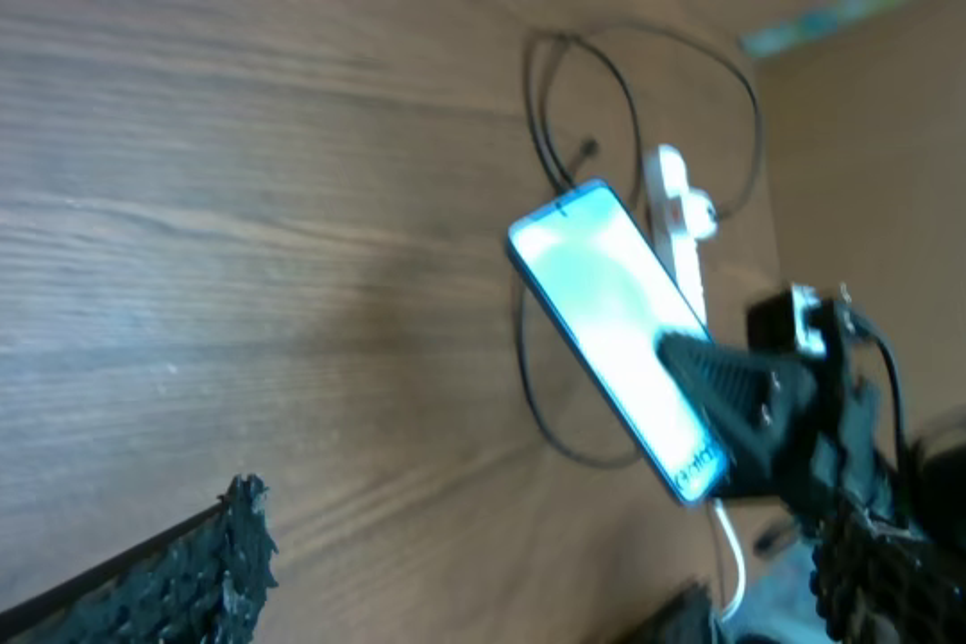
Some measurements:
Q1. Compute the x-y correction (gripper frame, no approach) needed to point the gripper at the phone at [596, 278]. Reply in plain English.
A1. It's 2.2 centimetres to the right and 3.6 centimetres down.

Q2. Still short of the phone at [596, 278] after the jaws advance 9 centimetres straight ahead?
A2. Yes

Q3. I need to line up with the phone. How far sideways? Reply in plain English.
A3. 2.2 centimetres to the right, roughly.

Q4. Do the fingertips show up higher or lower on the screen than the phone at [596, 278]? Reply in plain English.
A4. The fingertips are lower in the photo.

